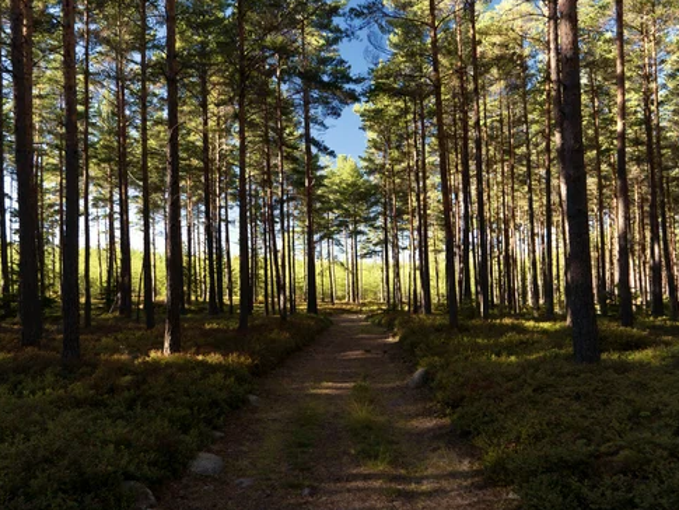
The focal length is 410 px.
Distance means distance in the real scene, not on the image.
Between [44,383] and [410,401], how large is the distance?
745 cm

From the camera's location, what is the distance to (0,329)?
14.1 meters

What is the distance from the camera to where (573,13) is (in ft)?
28.9

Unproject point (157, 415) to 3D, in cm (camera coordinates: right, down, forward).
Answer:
(-297, 262, 649)

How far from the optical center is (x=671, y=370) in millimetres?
7805

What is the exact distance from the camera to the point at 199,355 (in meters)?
10.3

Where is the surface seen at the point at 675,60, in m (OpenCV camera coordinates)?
(17.37, -10.03, 22.17)

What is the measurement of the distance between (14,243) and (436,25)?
32.8m

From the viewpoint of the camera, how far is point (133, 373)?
27.7 ft

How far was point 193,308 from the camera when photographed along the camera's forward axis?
28.3 metres

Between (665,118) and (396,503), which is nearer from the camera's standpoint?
(396,503)

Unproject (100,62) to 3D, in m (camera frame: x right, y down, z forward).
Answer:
(-10.47, -8.40, 17.47)

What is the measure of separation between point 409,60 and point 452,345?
43.6 feet

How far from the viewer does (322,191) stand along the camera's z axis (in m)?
40.3

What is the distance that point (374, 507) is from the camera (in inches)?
185

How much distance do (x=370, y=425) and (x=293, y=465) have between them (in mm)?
1879

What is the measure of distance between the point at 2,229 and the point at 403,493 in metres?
23.7

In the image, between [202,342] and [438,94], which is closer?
[202,342]

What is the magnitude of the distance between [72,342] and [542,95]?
22.8 metres

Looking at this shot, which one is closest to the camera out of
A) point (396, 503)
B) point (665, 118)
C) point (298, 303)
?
point (396, 503)

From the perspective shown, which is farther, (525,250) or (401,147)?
(525,250)

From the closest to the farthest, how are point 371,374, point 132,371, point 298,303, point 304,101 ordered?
1. point 132,371
2. point 371,374
3. point 304,101
4. point 298,303

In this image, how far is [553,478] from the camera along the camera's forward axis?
14.6 feet
